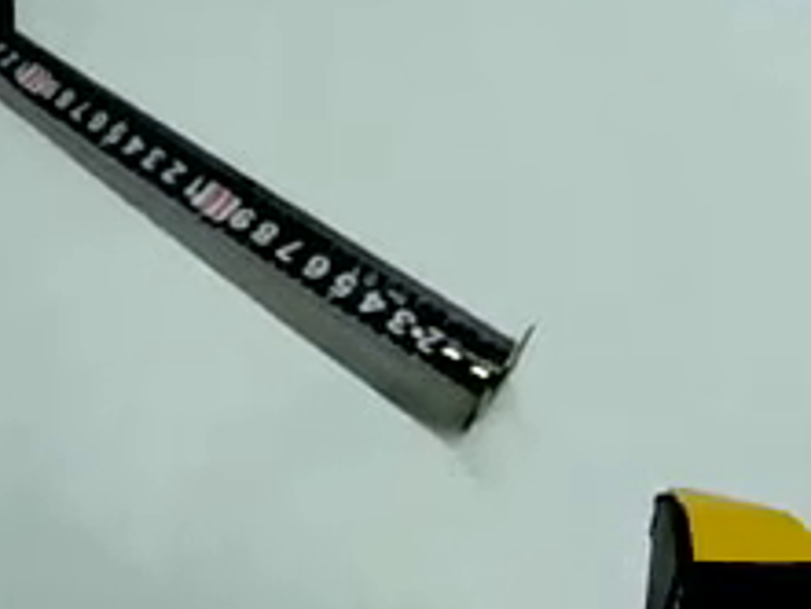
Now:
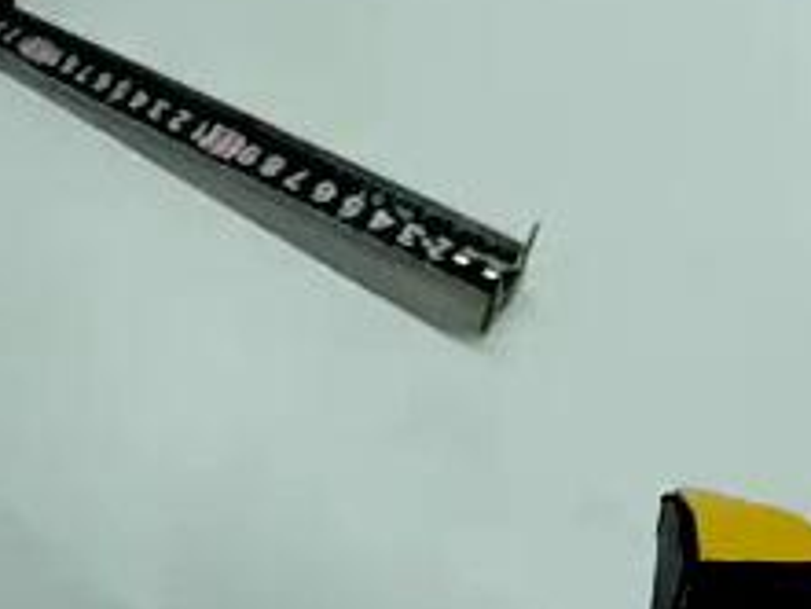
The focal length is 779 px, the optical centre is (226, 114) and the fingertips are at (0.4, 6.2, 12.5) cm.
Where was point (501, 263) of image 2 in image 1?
[491, 362]
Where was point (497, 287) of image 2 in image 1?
[484, 388]
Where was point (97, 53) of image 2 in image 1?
[94, 90]
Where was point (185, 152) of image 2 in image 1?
[177, 209]
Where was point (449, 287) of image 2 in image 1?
[435, 384]
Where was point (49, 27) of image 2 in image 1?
[47, 56]
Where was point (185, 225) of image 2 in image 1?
[172, 282]
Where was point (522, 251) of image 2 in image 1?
[514, 350]
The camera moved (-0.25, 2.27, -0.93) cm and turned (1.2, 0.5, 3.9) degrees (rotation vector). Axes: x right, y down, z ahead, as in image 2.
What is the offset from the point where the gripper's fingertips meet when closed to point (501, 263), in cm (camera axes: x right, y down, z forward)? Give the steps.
Match in image 1: (491, 362)
Lens distortion: too large to triangulate
Estimated depth ≈ 19.5 cm
Right of the camera ≈ 7.3 cm
Down from the camera ≈ 3.9 cm
From the fingertips = (right, down, depth) − fingertips = (7.3, 3.9, 19.5) − (0.4, 6.2, 12.5) = (6.9, -2.3, 7.0) cm
Between the fingers? no
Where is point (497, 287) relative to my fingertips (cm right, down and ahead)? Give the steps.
Match in image 1: (484, 388)
Lens distortion: too large to triangulate
Estimated depth ≈ 18.8 cm
Right of the camera ≈ 6.9 cm
Down from the camera ≈ 4.5 cm
From the fingertips = (right, down, depth) − fingertips = (6.9, 4.5, 18.8) − (0.4, 6.2, 12.5) = (6.5, -1.7, 6.3) cm
Between the fingers? no
